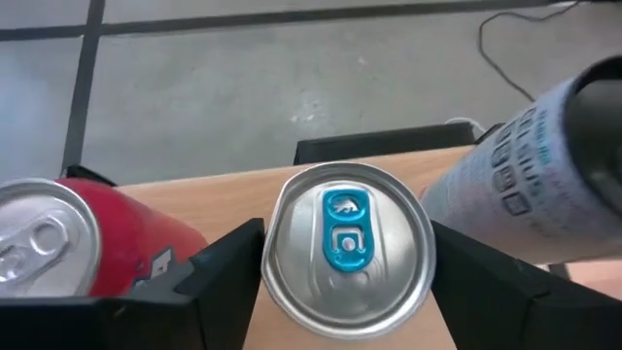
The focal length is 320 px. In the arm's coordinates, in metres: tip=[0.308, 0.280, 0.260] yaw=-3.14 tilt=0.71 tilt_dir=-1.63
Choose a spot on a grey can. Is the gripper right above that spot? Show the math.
Grey can: pixel (348, 262)
Where the gripper would land: (342, 233)
Error right in the image ≈ -0.001 m
Error up in the image ≈ -0.012 m
Image right, in the arm's axes = (cos(yaw), sin(yaw)) = (cos(-3.14), sin(-3.14)) = (-1.000, -0.002)
Image up, in the arm's axes = (-sin(yaw), cos(yaw)) = (0.002, -1.000)
Move = error right × image right + error up × image up = -0.001 × (-1.000, -0.002) + (-0.012) × (0.002, -1.000) = (0.001, 0.012) m
Goal = tip + move = (0.308, 0.280) + (0.001, 0.012) = (0.309, 0.292) m
Length of the move = √(0.001² + 0.012²) = 0.012 m
Lined up (within 0.02 m)? 0.012 < 0.02, so yes
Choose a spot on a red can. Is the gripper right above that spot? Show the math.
Red can: pixel (89, 243)
Where the gripper would land: (342, 233)
Error right in the image ≈ -0.085 m
Error up in the image ≈ -0.005 m
Image right, in the arm's axes = (cos(yaw), sin(yaw)) = (cos(-3.14), sin(-3.14)) = (-1.000, -0.002)
Image up, in the arm's axes = (-sin(yaw), cos(yaw)) = (0.002, -1.000)
Move = error right × image right + error up × image up = -0.085 × (-1.000, -0.002) + (-0.005) × (0.002, -1.000) = (0.085, 0.005) m
Goal = tip + move = (0.308, 0.280) + (0.085, 0.005) = (0.393, 0.285) m
Length of the move = √(0.085² + 0.005²) = 0.085 m
Lined up (within 0.02 m)? 0.085 ≥ 0.02, so no
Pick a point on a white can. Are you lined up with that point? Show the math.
White can: pixel (517, 197)
Where the gripper would land: (342, 233)
Error right in the image ≈ 0.055 m
Error up in the image ≈ 0.009 m
Image right, in the arm's axes = (cos(yaw), sin(yaw)) = (cos(-3.14), sin(-3.14)) = (-1.000, -0.002)
Image up, in the arm's axes = (-sin(yaw), cos(yaw)) = (0.002, -1.000)
Move = error right × image right + error up × image up = 0.055 × (-1.000, -0.002) + 0.009 × (0.002, -1.000) = (-0.055, -0.009) m
Goal = tip + move = (0.308, 0.280) + (-0.055, -0.009) = (0.253, 0.271) m
Length of the move = √((-0.055)² + (-0.009)²) = 0.056 m
Lined up (within 0.02 m)? 0.056 ≥ 0.02, so no
